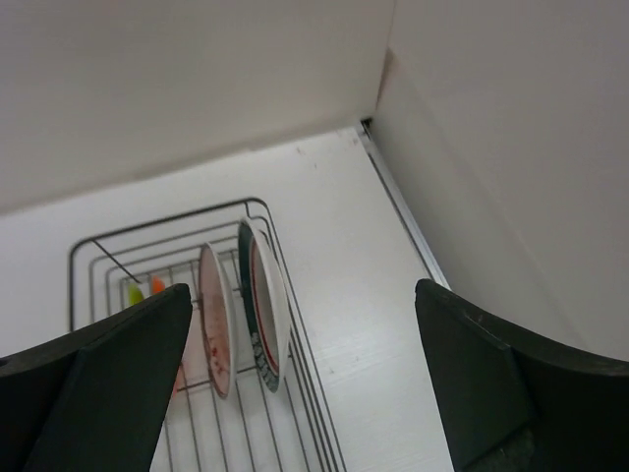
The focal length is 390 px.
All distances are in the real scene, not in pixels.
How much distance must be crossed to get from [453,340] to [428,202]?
54.0 cm

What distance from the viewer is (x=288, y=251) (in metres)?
0.591

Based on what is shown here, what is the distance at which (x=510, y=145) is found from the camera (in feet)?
1.330

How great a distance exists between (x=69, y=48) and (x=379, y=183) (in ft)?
1.506

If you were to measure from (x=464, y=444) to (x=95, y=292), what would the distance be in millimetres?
585

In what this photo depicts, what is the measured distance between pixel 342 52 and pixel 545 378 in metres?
0.586

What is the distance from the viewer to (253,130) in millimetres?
643

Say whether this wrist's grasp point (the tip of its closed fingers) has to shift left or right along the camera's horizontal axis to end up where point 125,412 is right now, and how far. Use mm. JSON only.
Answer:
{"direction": "left", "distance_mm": 43}

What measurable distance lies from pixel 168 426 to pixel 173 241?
0.261 metres

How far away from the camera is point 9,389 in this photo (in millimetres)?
62

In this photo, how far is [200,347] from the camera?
1.717 feet

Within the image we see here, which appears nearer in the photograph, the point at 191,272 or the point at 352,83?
the point at 191,272

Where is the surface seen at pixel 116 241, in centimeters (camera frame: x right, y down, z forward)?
(-31.0, 0.4, 59.8)

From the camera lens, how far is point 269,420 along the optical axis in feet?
1.578

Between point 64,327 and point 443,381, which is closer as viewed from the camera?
point 443,381

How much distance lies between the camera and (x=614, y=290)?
1.100 ft

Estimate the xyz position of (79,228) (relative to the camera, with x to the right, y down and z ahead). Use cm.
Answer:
(-37.5, -1.6, 60.8)

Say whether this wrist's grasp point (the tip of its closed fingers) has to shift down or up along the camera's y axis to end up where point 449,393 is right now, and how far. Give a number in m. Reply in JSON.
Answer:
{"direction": "down", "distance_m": 0.025}

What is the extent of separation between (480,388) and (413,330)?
0.467 m

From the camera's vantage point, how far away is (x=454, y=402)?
10.7 centimetres

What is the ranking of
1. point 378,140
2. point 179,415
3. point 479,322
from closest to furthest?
point 479,322 < point 179,415 < point 378,140

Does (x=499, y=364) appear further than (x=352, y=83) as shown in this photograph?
No

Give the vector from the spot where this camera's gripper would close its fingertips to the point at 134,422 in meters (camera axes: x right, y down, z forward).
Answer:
(-0.043, 0.029, -0.047)

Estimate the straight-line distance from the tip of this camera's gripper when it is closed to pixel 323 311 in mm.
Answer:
408

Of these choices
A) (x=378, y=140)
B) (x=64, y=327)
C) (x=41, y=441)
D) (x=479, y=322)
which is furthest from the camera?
(x=378, y=140)

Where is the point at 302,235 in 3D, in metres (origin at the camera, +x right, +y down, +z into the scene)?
(-0.022, -0.005, 0.603)

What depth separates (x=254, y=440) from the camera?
1.551 feet
